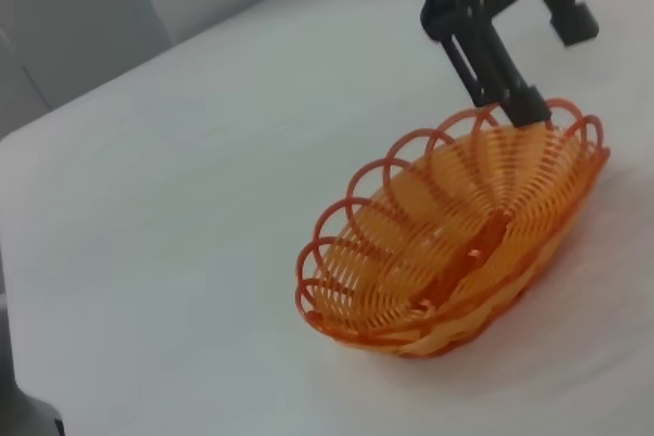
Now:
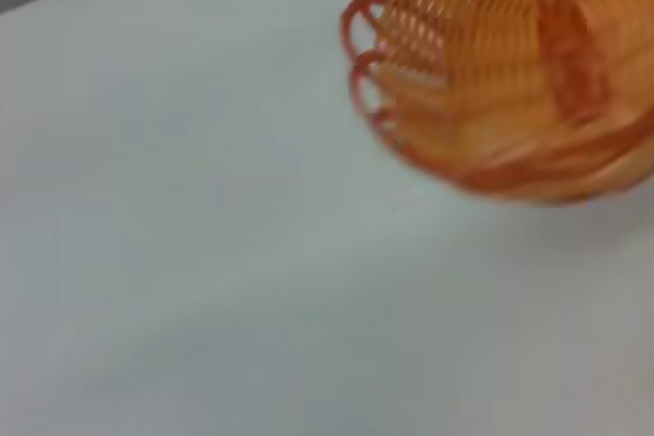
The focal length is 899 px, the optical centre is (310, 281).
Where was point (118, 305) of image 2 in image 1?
[237, 343]
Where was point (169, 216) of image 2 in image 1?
[273, 258]
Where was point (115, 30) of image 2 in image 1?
[204, 92]
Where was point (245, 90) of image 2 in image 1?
[329, 135]
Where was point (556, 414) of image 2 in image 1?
[650, 409]
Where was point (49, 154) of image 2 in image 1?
[159, 212]
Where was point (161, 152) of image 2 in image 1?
[259, 201]
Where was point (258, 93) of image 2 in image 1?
[341, 137]
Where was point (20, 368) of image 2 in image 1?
[157, 406]
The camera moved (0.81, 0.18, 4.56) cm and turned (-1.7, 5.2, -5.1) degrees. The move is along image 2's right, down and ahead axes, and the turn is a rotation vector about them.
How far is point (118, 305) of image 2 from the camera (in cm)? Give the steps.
In image 1: (237, 343)
Lens distortion: small
Without the rotation = (237, 343) rotated by (1.7, -5.2, 5.1) degrees = (150, 306)
Parallax in x = 150 - 118 = 32 px
Pixels from centre = 150 - 310 = -160 px
Depth = (focal length * move right - pixels from centre * move ahead) / parallax = (899 * 0.81 - (-160) * 4.56) / 32 = (728.19 - (-729.6)) / 32 = 1457.79 / 32 = 45.6 cm
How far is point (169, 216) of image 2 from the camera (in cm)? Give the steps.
In image 1: (273, 258)
Lens distortion: small
Without the rotation = (273, 258) rotated by (1.7, -5.2, 5.1) degrees = (194, 224)
Parallax in x = 194 - 169 = 25 px
Pixels from centre = 194 - 310 = -116 px
Depth = (focal length * move right - pixels from centre * move ahead) / parallax = (899 * 0.81 - (-116) * 4.56) / 25 = (728.19 - (-528.96)) / 25 = 1257.15 / 25 = 50.3 cm
